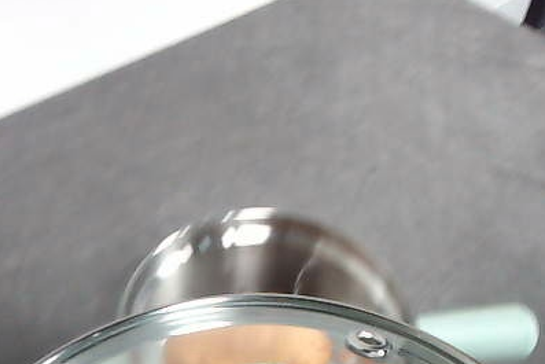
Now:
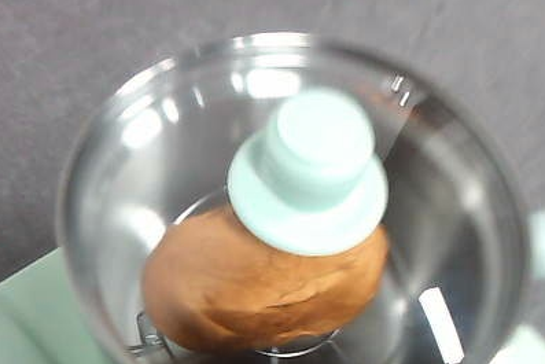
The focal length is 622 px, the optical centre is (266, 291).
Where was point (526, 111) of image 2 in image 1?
[442, 243]
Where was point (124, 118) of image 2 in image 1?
[156, 261]
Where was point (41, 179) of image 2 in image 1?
[74, 306]
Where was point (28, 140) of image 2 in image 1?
[62, 277]
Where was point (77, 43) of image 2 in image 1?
[98, 204]
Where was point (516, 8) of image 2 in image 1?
[431, 167]
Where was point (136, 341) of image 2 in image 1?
out of view
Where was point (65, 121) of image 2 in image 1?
[91, 262]
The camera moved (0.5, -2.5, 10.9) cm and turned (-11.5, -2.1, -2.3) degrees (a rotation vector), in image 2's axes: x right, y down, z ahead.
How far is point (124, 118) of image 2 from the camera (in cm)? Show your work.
In image 1: (156, 261)
Lens distortion: small
Without the rotation = (156, 261) rotated by (11.5, 2.1, 2.3) degrees = (180, 129)
Parallax in x = 180 − 124 = 56 px
Pixels from centre = 180 − 266 = -86 px
Depth = (focal length × move right − pixels from centre × move ahead) / parallax = (622 × 0.5 − (-86) × 10.9) / 56 = (311 − (-937.4)) / 56 = 1248.4 / 56 = 22.3 cm
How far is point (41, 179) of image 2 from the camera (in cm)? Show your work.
In image 1: (74, 306)
Lens distortion: small
Without the rotation = (74, 306) rotated by (11.5, 2.1, 2.3) degrees = (98, 173)
Parallax in x = 98 − 41 = 57 px
Pixels from centre = 98 − 266 = -168 px
Depth = (focal length × move right − pixels from centre × move ahead) / parallax = (622 × 0.5 − (-168) × 10.9) / 57 = (311 − (-1831.2)) / 57 = 2142.2 / 57 = 37.6 cm
